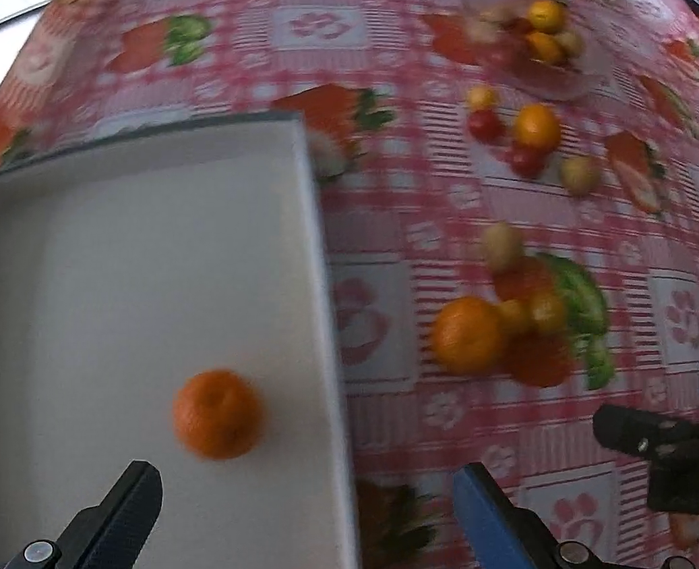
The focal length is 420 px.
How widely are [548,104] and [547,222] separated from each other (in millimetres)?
125

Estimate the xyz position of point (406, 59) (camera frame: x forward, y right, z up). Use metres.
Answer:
(0.297, 0.049, 0.181)

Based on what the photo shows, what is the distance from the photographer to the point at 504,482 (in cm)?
19.5

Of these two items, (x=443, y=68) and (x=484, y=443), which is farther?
(x=443, y=68)

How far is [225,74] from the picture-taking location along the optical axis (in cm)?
27.5

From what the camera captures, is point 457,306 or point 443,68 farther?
point 443,68

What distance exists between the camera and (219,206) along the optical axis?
0.755 feet

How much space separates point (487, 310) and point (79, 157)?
24.4 cm

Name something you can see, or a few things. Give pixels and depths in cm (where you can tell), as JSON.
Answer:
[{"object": "clear plate", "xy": [564, 84]}, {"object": "green-brown fruit", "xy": [502, 245], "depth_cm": 22.2}, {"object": "white tray", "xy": [46, 295], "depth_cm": 20.0}, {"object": "orange mandarin", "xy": [218, 413], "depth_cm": 15.9}]

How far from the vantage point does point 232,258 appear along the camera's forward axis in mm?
220

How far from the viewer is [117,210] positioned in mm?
223

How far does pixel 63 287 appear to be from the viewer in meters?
0.203

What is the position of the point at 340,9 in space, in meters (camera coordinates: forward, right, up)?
(0.317, -0.001, 0.251)

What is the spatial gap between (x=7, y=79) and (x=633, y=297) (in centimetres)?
50.2

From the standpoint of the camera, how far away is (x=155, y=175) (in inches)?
9.19

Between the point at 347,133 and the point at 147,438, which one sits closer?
the point at 147,438

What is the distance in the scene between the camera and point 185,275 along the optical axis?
0.214m

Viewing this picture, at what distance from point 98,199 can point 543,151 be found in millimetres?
291
